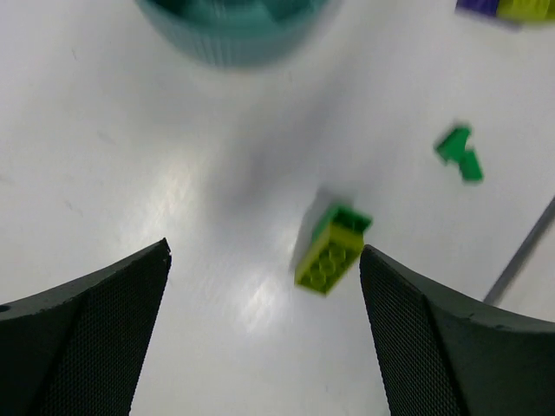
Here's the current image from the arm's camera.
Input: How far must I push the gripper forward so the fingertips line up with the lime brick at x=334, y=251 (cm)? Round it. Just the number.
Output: 7
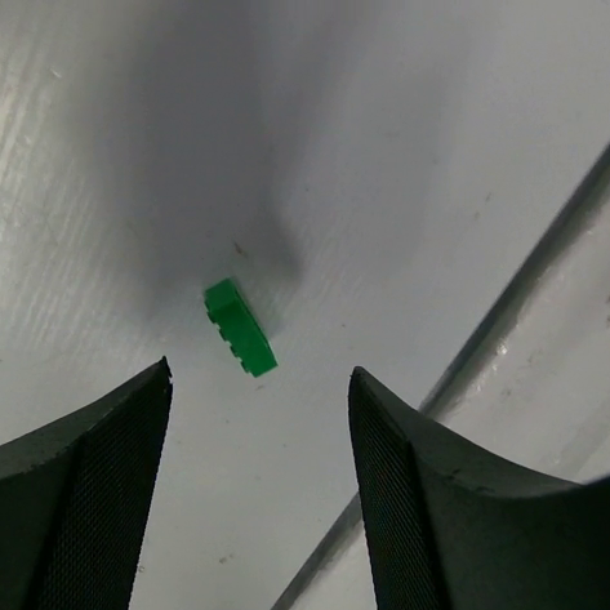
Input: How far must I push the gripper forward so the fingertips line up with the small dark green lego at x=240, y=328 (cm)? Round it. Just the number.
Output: 2
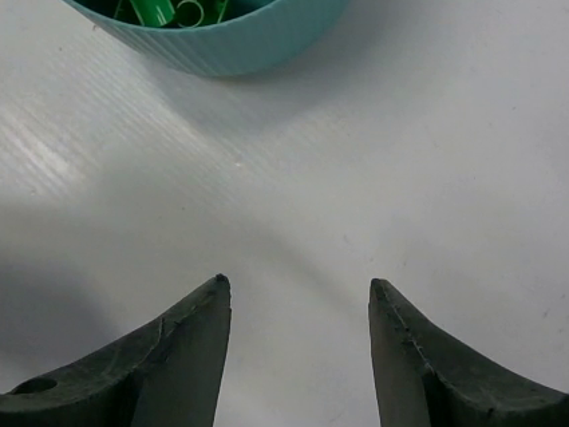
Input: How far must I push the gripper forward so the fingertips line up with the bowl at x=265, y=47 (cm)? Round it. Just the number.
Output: 12
